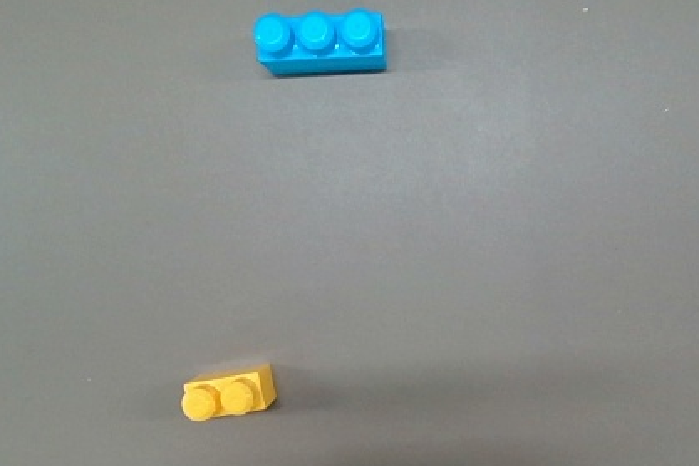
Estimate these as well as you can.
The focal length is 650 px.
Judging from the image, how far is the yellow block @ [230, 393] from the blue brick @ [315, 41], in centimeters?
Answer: 27.4
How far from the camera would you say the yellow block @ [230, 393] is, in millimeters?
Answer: 508
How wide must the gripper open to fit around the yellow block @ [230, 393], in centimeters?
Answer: 3.4
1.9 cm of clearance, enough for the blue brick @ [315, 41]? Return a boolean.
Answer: false
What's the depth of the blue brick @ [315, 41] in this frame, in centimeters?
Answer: 47.6
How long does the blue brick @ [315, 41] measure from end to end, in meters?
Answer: 0.094
